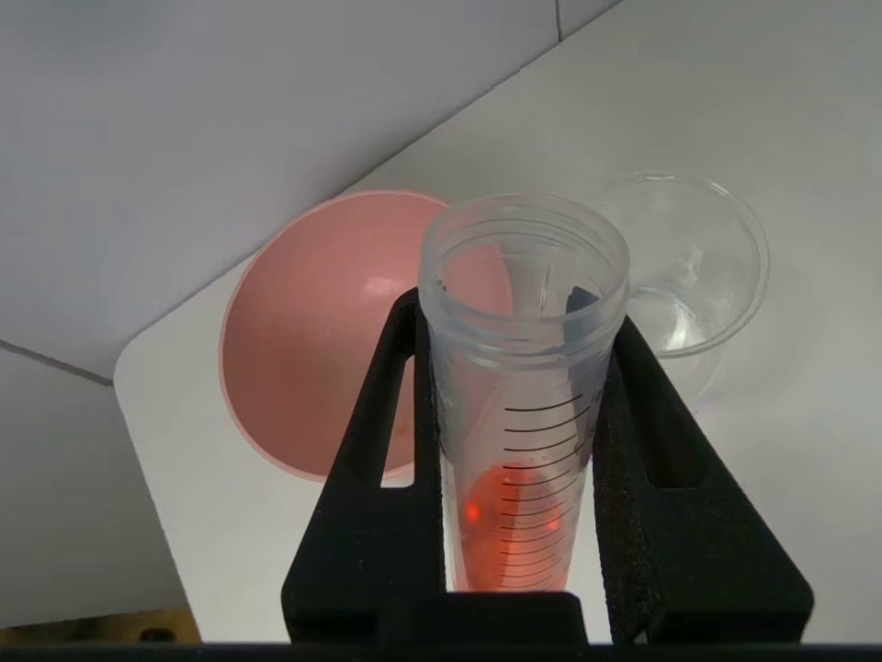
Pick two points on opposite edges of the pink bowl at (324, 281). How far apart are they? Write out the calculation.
Physical size ~ 14.0 cm
Edge pixels: (252, 444), (370, 191)
Size in pixels = sqrt((370 - 252)**2 + (444 - 191)**2) = 279 px
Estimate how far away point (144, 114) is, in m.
0.294
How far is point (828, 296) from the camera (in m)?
0.313
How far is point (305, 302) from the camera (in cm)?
33.9
